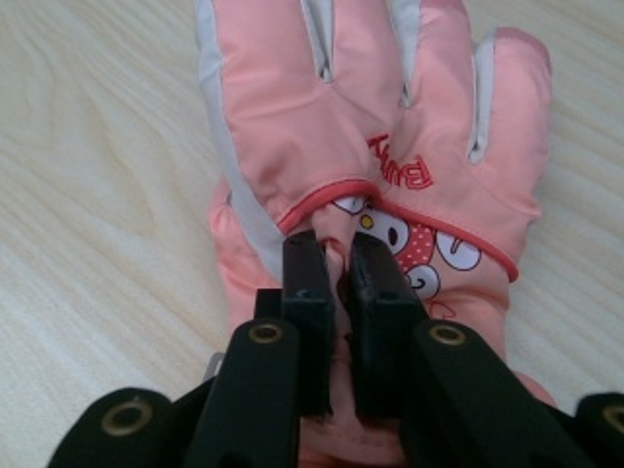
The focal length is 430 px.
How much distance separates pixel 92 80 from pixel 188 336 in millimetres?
112

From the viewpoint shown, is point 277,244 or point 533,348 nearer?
point 277,244

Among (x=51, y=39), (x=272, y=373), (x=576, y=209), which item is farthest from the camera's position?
(x=51, y=39)

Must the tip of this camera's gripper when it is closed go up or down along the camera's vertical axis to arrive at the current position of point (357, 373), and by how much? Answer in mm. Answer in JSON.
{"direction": "down", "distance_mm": 20}

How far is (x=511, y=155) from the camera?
0.114 m

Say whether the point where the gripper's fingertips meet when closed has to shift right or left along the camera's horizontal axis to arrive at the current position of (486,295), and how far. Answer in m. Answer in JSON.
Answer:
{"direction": "right", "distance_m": 0.040}

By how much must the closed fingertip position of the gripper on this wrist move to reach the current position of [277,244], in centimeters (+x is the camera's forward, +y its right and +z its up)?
(-1.1, -1.1, 0.4)

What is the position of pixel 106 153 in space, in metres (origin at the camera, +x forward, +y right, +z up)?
(0.156, -0.078, 0.031)

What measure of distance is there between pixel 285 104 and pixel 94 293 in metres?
0.092

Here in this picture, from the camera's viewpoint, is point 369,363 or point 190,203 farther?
point 190,203

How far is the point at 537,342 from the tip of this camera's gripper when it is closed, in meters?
0.073

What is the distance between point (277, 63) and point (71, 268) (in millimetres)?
99

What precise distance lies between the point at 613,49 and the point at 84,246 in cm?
20.9

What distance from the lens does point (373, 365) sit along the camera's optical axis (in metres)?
0.076

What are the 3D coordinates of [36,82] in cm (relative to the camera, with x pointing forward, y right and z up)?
(16.6, -11.3, 6.2)

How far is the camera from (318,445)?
3.12 inches

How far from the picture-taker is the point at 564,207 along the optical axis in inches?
5.74

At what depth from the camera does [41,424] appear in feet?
0.409

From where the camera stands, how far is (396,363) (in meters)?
0.076

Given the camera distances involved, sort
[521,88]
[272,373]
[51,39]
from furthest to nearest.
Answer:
[51,39]
[521,88]
[272,373]

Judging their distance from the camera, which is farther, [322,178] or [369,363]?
[322,178]

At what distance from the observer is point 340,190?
0.314 feet

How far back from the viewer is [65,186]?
0.151m

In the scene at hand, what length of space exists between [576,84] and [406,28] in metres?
0.078

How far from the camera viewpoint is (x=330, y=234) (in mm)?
96

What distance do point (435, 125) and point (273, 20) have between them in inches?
2.02

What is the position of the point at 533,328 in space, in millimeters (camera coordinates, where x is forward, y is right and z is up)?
(133, 67, -29)
